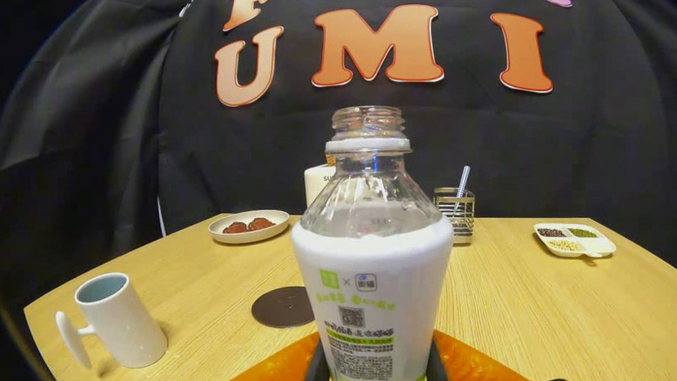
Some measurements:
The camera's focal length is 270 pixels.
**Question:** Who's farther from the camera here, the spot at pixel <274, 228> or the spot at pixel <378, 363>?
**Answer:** The spot at pixel <274, 228>

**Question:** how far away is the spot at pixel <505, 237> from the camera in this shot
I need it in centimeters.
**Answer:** 42.9 centimetres

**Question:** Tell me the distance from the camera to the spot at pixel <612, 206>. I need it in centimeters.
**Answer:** 45.6 centimetres

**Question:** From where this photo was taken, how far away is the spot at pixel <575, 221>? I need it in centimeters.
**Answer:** 46.9 centimetres

